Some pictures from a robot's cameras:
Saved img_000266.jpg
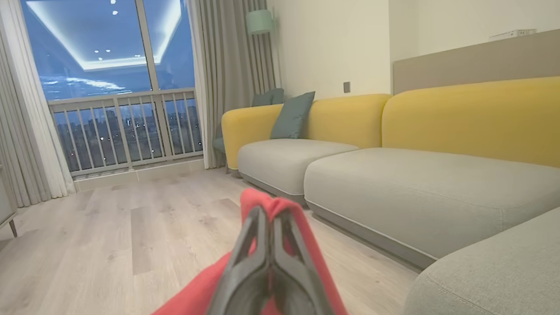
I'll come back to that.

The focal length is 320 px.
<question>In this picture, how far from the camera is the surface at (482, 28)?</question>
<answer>about 2.11m</answer>
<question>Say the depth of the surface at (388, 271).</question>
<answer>about 1.26m</answer>
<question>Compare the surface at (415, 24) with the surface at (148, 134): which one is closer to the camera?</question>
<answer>the surface at (415, 24)</answer>
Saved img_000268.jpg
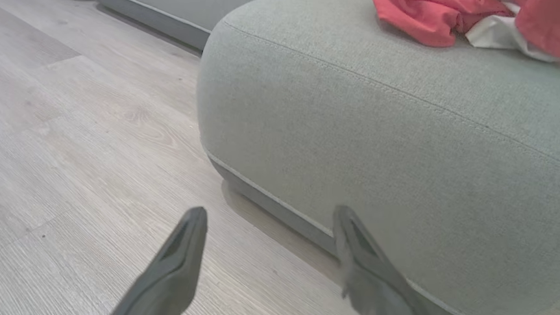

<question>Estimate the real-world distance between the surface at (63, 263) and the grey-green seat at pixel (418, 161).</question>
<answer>about 0.57m</answer>
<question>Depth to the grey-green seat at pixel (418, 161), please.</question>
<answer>about 0.36m</answer>
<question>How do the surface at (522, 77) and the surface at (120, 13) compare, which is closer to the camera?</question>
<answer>the surface at (522, 77)</answer>
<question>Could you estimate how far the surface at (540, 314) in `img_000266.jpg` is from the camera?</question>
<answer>about 0.45m</answer>
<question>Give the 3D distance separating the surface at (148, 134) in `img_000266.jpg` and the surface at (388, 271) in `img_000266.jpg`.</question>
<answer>about 3.52m</answer>
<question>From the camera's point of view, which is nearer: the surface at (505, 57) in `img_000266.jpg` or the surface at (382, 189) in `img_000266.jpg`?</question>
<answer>the surface at (382, 189) in `img_000266.jpg`</answer>
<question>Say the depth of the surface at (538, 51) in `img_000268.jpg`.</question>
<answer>about 0.37m</answer>
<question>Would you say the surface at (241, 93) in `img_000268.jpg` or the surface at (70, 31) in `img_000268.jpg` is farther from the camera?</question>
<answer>the surface at (70, 31) in `img_000268.jpg`</answer>
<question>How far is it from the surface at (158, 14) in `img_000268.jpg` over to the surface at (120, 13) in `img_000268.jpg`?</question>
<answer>about 0.39m</answer>
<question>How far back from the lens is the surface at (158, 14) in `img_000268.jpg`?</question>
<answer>about 1.19m</answer>
